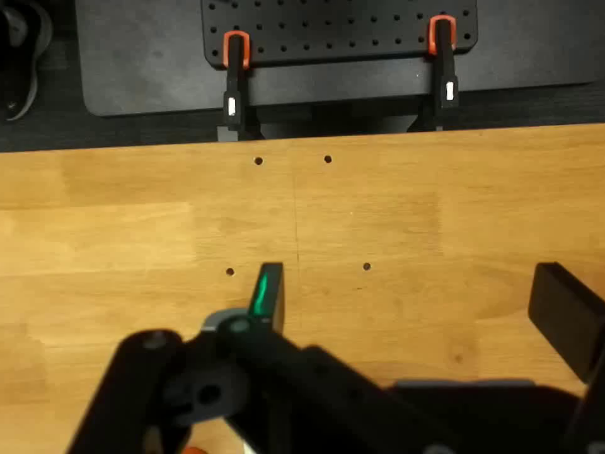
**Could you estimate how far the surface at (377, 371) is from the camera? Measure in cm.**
About 53 cm.

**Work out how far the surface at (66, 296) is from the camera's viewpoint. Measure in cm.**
Its depth is about 56 cm.

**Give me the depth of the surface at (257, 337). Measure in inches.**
Approximately 4 in.

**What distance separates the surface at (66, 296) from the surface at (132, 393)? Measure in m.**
I'd say 0.53 m.

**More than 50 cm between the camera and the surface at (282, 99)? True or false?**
True.

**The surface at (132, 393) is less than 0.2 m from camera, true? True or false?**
True.

